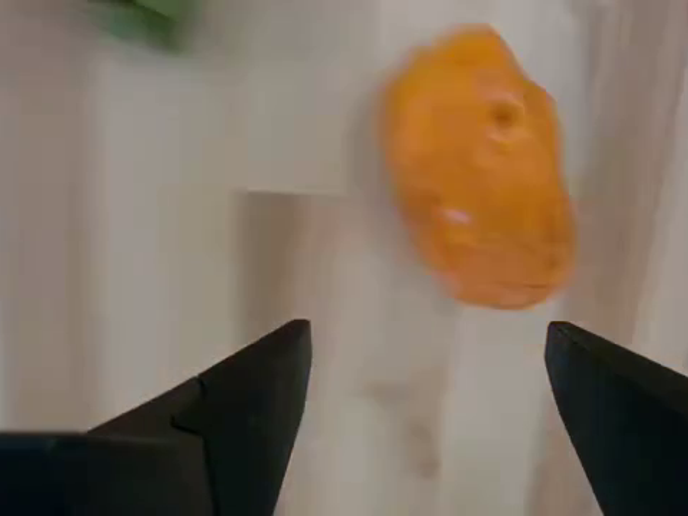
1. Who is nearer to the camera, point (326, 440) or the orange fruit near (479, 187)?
the orange fruit near (479, 187)
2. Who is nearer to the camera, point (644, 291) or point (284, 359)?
point (284, 359)
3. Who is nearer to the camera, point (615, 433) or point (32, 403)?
point (615, 433)
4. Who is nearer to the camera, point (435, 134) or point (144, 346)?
point (435, 134)
